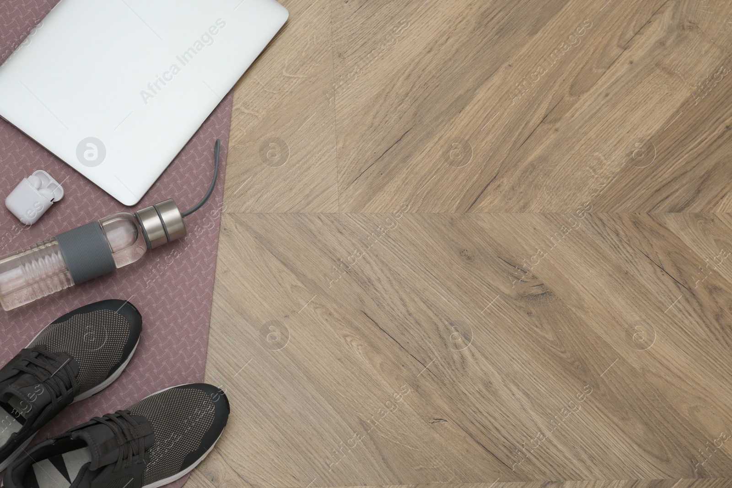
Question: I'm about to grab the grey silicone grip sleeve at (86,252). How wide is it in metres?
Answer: About 0.063 m.

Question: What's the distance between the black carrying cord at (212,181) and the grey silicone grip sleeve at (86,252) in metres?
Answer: About 0.175 m.

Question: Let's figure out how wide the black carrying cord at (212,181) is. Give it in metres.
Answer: About 0.006 m.

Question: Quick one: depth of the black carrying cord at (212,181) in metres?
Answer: About 0.830 m.

